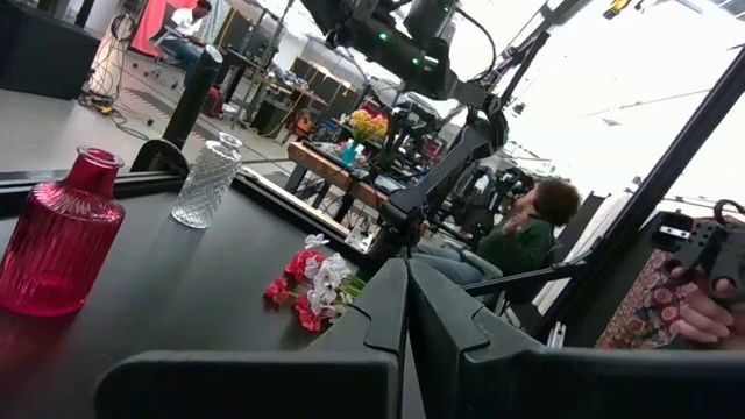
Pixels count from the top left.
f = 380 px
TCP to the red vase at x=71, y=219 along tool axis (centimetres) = 15
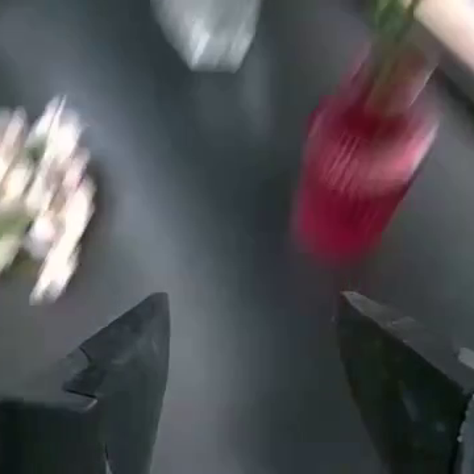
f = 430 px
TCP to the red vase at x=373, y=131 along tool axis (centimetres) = 10
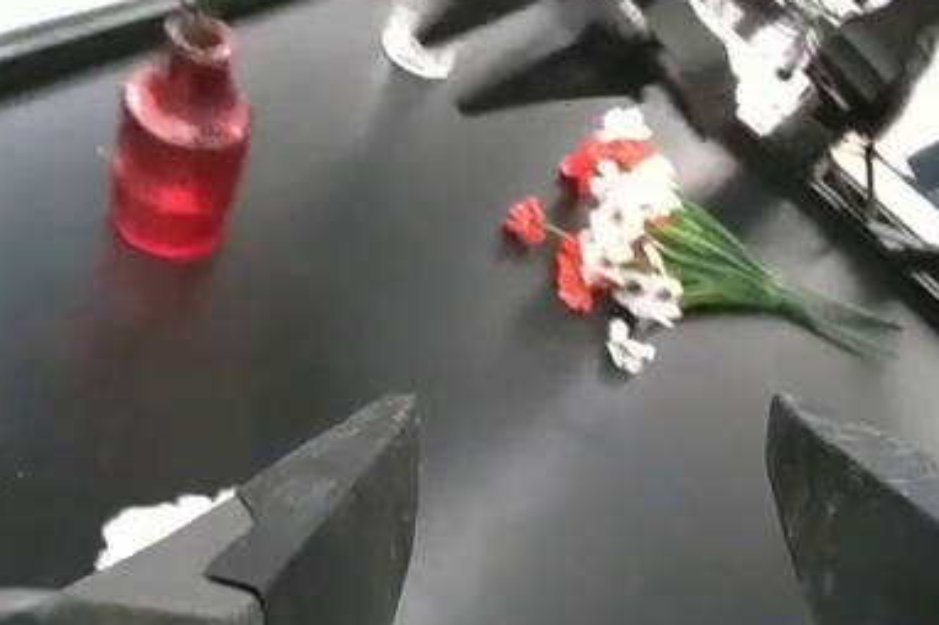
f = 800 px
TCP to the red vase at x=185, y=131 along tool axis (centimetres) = 28
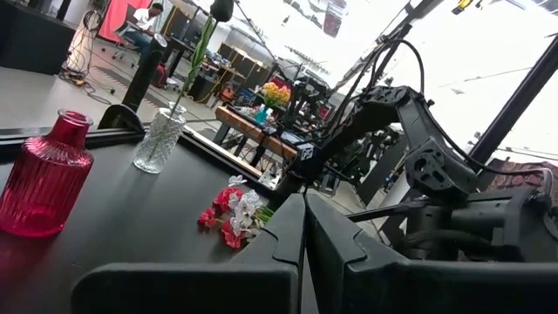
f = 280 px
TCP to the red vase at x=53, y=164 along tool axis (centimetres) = 15
